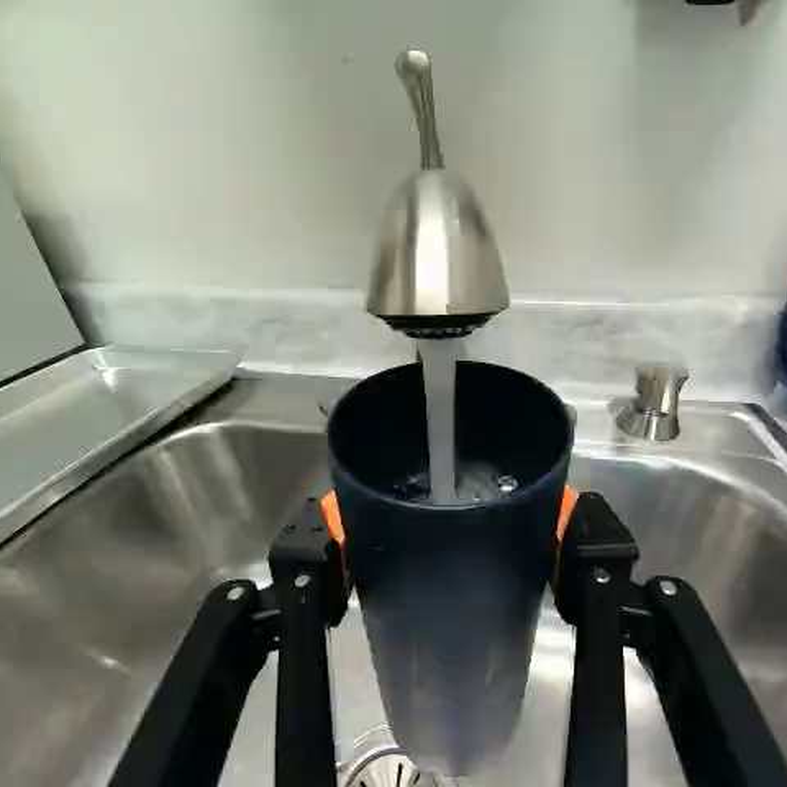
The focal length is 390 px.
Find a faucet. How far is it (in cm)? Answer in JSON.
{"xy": [650, 417], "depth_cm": 33.9}
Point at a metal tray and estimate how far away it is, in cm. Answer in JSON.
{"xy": [0, 458], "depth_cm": 34.6}
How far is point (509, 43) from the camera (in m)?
0.319
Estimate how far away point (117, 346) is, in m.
0.502
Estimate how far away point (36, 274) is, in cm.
43.3
